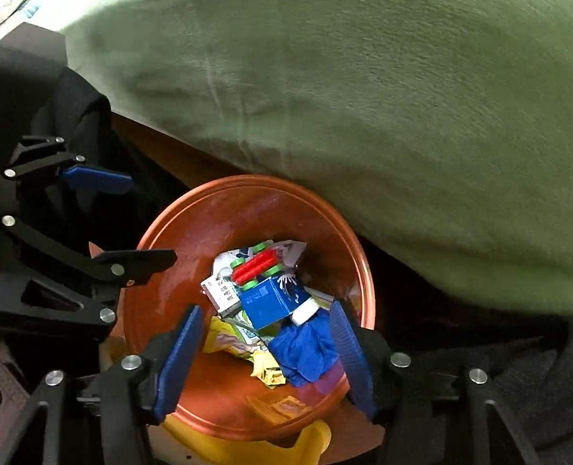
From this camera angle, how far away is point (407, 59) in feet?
0.236

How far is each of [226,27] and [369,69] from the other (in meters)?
0.069

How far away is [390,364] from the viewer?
0.071 m

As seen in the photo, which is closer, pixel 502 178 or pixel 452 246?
pixel 502 178

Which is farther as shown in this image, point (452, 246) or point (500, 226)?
point (452, 246)

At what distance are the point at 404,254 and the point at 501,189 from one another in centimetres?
9.3

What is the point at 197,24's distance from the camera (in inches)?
4.15

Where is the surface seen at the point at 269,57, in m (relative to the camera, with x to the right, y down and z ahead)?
(-0.006, -0.079, 0.107)

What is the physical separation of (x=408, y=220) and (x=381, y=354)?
0.089 m

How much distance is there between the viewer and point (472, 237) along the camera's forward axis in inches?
4.64

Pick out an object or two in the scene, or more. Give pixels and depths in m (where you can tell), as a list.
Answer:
- light green blanket (355, 85): 0.095 m
- white bottle cap (304, 313)
- orange bin (183, 238)
- blue box (268, 302)
- blue cloth (305, 351)

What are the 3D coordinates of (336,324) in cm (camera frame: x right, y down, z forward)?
(2.1, 3.7, 10.8)

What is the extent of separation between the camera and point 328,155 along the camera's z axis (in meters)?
0.147

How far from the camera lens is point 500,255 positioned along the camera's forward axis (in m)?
0.111

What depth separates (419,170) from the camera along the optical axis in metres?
0.112

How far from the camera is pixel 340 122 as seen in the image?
0.120 metres

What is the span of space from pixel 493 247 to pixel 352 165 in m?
0.086

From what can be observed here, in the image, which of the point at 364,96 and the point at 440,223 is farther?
the point at 440,223
